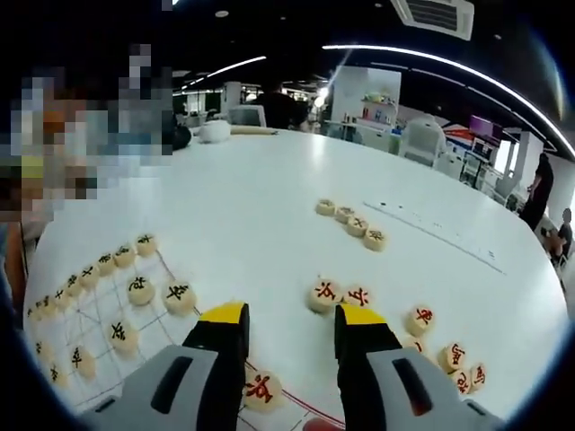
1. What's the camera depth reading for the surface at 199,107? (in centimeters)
431
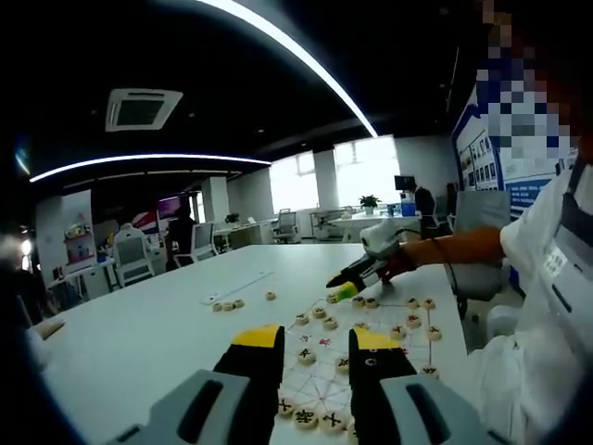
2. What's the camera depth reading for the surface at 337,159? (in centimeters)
476
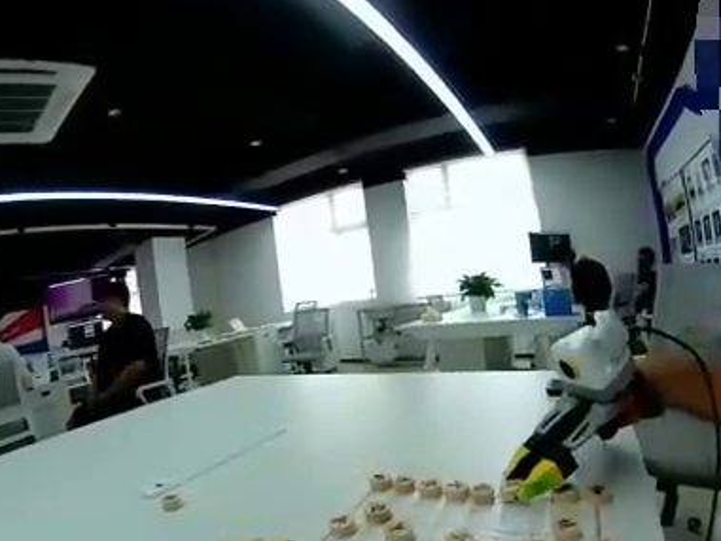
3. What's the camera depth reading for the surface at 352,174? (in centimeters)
549
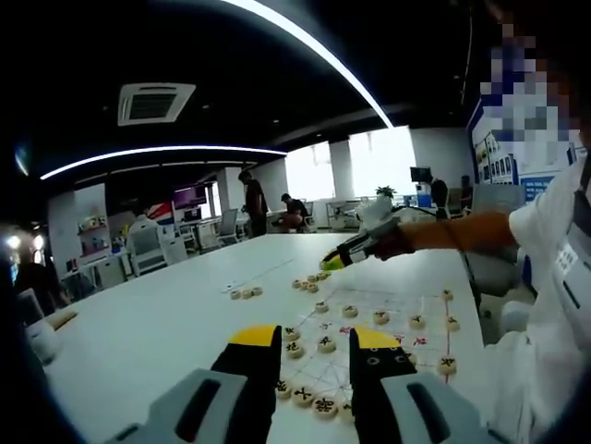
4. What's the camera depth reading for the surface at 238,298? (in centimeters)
44
